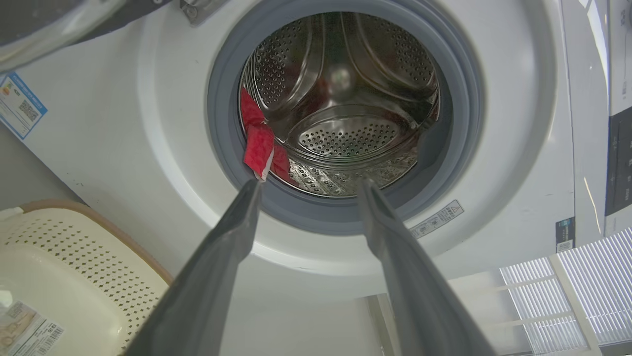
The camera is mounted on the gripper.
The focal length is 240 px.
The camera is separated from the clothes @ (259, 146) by 42.4 cm.
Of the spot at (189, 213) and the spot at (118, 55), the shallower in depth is the spot at (118, 55).
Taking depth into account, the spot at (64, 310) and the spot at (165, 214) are 21.3 cm apart.
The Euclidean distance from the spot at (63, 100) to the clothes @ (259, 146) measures 27.8 cm.
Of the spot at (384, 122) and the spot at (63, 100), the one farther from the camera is the spot at (384, 122).
